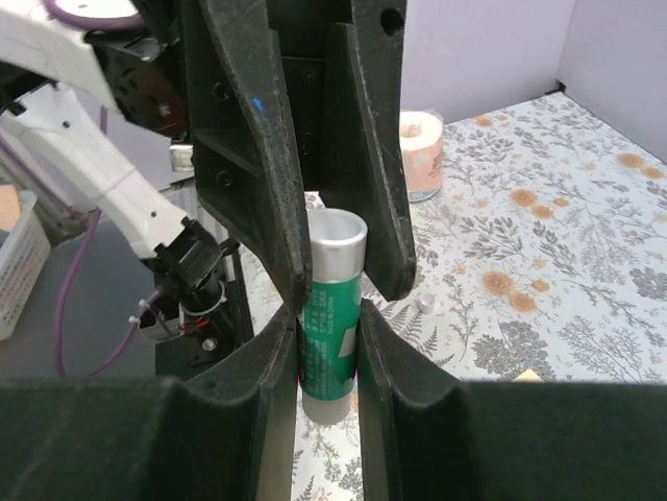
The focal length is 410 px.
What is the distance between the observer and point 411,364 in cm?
8.9

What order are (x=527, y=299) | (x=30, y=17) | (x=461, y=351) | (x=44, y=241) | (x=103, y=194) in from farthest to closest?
(x=44, y=241) > (x=527, y=299) > (x=461, y=351) > (x=103, y=194) > (x=30, y=17)

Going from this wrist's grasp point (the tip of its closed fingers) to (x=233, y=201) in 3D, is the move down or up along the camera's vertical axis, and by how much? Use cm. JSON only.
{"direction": "up", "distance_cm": 3.7}

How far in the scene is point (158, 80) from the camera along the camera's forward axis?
0.739ft

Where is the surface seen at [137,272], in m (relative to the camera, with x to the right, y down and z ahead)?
(-0.321, 0.029, 0.665)

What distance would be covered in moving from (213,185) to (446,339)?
0.430 metres

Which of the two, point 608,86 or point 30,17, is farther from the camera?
point 608,86

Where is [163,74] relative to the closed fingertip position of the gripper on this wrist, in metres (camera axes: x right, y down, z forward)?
(-0.091, -0.117, 0.071)

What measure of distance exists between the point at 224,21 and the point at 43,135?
385 mm

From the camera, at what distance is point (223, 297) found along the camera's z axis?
22.78 inches

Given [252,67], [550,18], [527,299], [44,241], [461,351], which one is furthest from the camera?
[550,18]

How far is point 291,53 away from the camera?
0.424ft

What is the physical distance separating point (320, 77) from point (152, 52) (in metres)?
0.146

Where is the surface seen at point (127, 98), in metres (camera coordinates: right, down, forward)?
(-0.129, -0.098, 0.255)

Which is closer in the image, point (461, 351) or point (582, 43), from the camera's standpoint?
point (461, 351)

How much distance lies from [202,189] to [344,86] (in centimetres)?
6.3

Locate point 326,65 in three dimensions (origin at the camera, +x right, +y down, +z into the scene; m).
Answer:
(-0.002, -0.059, 0.126)

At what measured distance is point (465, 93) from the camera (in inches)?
32.79

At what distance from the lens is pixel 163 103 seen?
0.782 ft

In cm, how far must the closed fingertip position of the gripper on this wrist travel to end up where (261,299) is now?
45.8

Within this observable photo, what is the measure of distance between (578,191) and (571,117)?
21.5cm

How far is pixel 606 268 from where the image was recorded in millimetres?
546

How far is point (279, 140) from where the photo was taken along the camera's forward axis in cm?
9.8

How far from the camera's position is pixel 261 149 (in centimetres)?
9.8

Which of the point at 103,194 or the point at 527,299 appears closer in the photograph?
the point at 103,194

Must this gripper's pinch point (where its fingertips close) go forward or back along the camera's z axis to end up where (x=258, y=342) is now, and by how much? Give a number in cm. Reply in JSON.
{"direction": "back", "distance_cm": 4.8}

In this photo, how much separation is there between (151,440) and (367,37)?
0.113 metres
